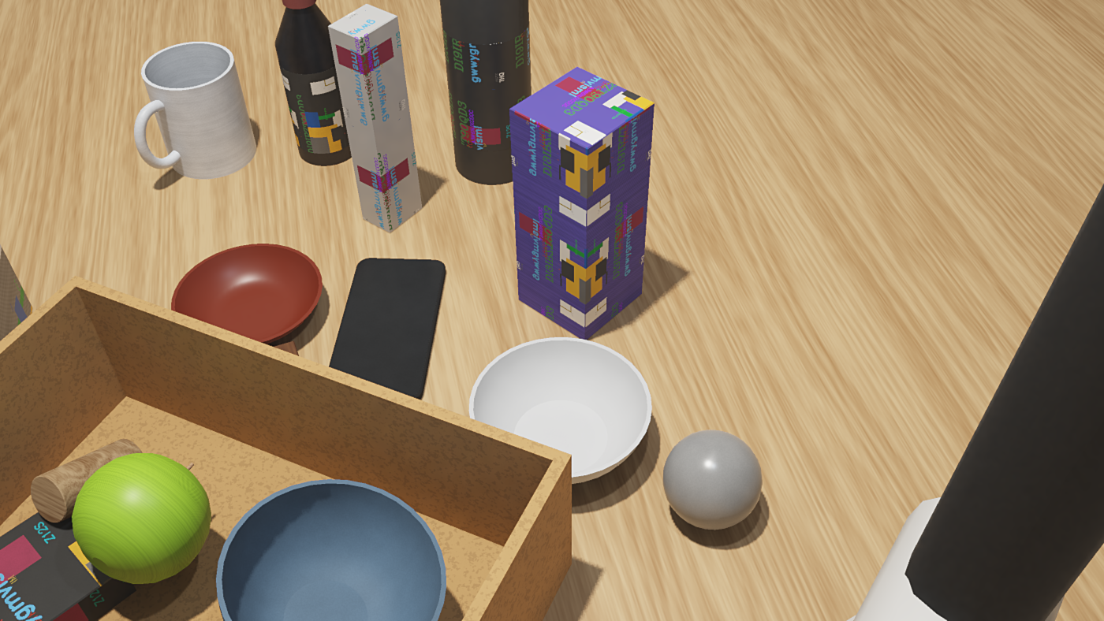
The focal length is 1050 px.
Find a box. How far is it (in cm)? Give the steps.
Position in the image: (377, 114)
Edge pixels: (345, 124), (409, 112)
Span in pixels = √((409 - 345)² + (124 - 112)²) = 65 px
Physical span ≈ 5.4 cm
Depth = focal length · physical span / span in pixels = 1050 · 5.4 / 65 = 87.2 cm
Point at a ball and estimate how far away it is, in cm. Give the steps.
Position in the image: (712, 479)
Edge pixels: (676, 444), (747, 514)
Span in pixels = √((747 - 676)² + (514 - 444)²) = 100 px
Physical span ≈ 6.5 cm
Depth = focal length · physical span / span in pixels = 1050 · 6.5 / 100 = 68.2 cm
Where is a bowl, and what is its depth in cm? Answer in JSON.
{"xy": [251, 291], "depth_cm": 88.9}
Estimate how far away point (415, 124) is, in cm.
106.5
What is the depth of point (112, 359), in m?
0.78
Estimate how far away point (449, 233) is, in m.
0.94
